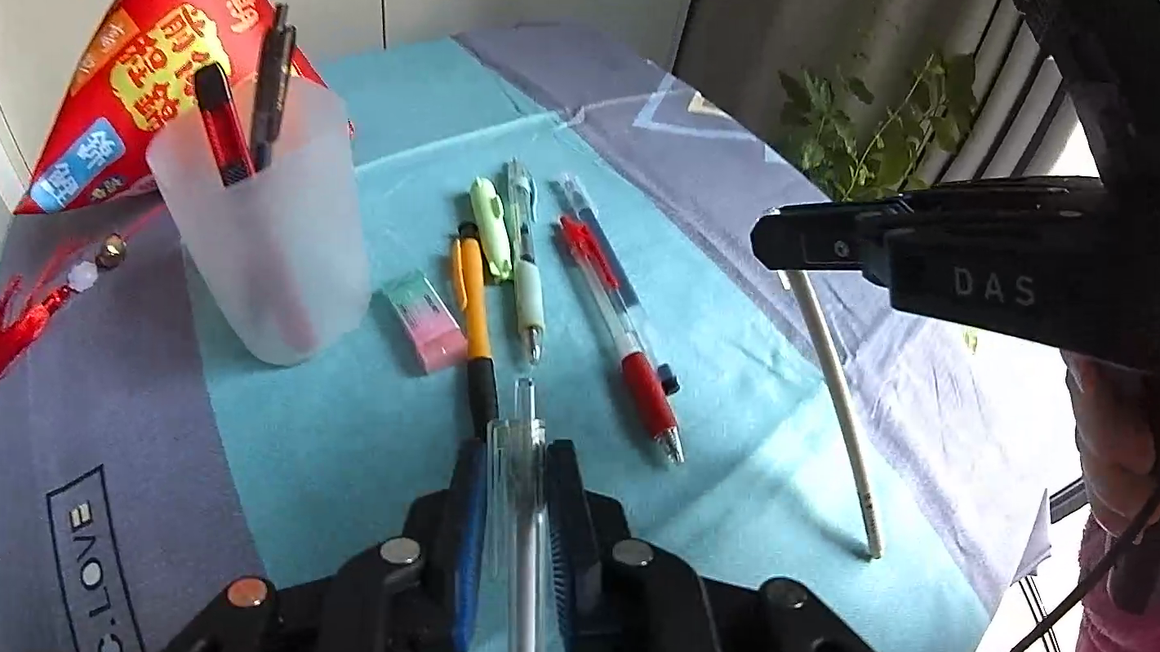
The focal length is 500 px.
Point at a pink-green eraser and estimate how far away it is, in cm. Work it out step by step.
Position in the image: (427, 320)
Edge pixels: (404, 333), (448, 310)
Apparent span = sqrt((448 - 404)^2 + (333 - 310)^2) = 50 px
Real span: about 2.1 cm
Distance = focal length * real span / apparent span = 500 * 2.1 / 50 = 21.0 cm
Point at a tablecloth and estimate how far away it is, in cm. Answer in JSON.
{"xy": [725, 450], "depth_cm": 18.9}
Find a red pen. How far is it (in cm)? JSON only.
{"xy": [623, 328], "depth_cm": 22.1}
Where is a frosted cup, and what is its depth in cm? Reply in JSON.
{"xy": [276, 238], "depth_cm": 14.6}
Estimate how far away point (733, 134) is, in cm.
34.4
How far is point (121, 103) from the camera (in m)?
0.17
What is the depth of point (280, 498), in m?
0.16
